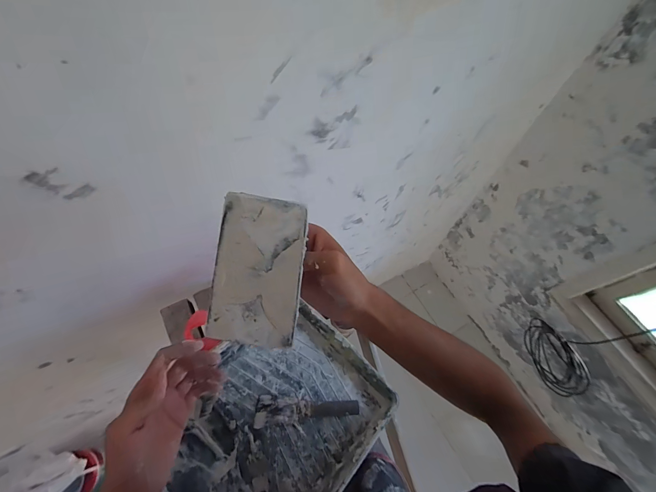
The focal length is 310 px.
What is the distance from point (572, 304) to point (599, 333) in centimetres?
12.4

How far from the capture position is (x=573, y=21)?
73.8cm

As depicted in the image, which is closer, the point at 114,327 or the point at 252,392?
the point at 252,392

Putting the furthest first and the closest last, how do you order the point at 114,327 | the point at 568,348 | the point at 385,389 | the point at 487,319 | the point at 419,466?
the point at 487,319
the point at 568,348
the point at 419,466
the point at 114,327
the point at 385,389

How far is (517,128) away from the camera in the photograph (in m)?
1.01

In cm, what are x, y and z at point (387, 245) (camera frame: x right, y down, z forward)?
(24.1, -0.1, 126.4)

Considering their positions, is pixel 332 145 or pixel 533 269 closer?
pixel 332 145

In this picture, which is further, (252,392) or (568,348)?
(568,348)

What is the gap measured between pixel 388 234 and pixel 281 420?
2.666 feet

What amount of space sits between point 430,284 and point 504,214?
0.69 m

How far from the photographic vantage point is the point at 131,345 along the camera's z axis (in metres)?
0.67

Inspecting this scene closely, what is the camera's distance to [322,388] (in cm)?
54.2

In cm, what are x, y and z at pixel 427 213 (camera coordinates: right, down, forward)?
(38.9, -12.6, 121.7)

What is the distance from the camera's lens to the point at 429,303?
1834mm

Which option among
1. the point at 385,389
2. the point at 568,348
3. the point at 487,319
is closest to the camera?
the point at 385,389

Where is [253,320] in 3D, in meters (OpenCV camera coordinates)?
(-0.065, 0.064, 0.271)

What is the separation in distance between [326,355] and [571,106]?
3.084ft

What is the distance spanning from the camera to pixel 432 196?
1.10 m

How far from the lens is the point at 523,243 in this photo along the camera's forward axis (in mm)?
1230

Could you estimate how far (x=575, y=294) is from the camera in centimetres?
118.1

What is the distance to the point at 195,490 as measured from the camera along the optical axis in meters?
0.45

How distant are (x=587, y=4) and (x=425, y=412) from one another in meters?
1.03

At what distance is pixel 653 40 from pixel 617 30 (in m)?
0.08
